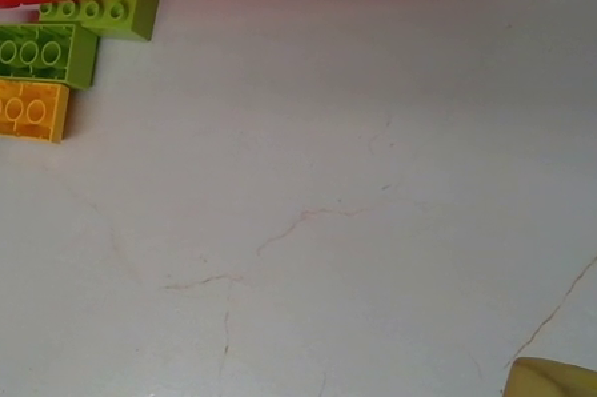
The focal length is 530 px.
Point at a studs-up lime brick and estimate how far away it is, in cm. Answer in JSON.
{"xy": [124, 15], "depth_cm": 26.4}
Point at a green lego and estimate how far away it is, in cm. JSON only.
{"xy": [23, 51], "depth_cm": 29.0}
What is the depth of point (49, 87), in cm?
28.0
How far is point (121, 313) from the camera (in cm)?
27.8
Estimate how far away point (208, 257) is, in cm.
26.1
